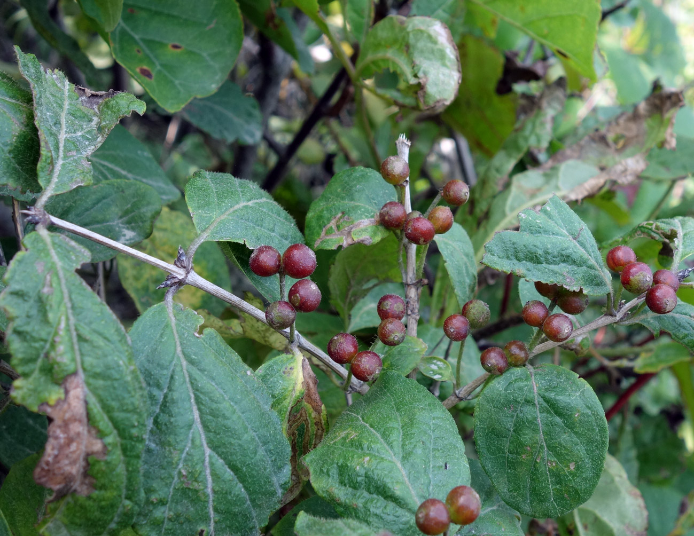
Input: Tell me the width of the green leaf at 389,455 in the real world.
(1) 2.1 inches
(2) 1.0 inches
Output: 2
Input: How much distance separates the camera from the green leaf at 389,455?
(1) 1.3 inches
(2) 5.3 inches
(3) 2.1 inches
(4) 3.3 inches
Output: 2
